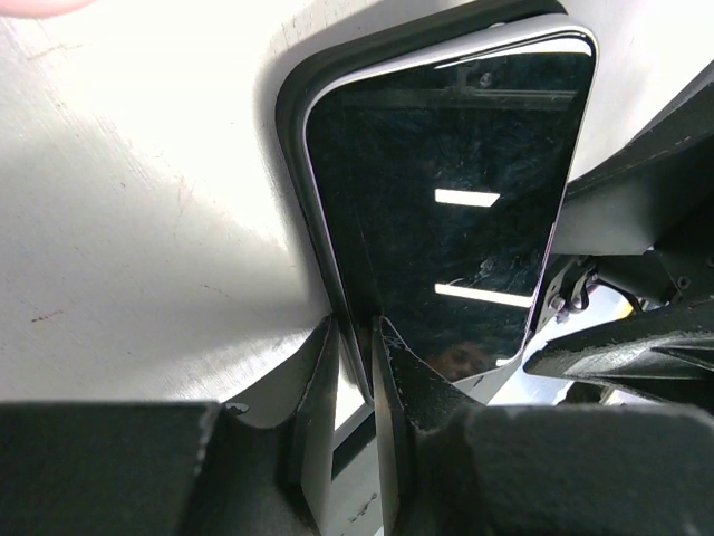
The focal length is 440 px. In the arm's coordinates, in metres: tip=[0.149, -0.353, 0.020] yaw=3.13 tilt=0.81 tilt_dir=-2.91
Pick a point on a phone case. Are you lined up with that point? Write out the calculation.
Phone case: at (292, 123)
Going straight down, the gripper lands at: (350, 322)
Offset right in the image ≈ -0.015 m
Offset up in the image ≈ 0.074 m
Image right, in the arm's axes = (cos(yaw), sin(yaw)) = (cos(3.13), sin(3.13)) = (-1.000, 0.012)
Image up, in the arm's axes = (-sin(yaw), cos(yaw)) = (-0.012, -1.000)
Move = offset right · image right + offset up · image up = -0.015 · (-1.000, 0.012) + 0.074 · (-0.012, -1.000) = (0.014, -0.074) m
Goal = tip + move = (0.149, -0.353) + (0.014, -0.074) = (0.163, -0.427) m
Length of the move = √(0.014² + (-0.074)²) = 0.075 m
Lined up (within 0.02 m)? 0.075 ≥ 0.02, so no
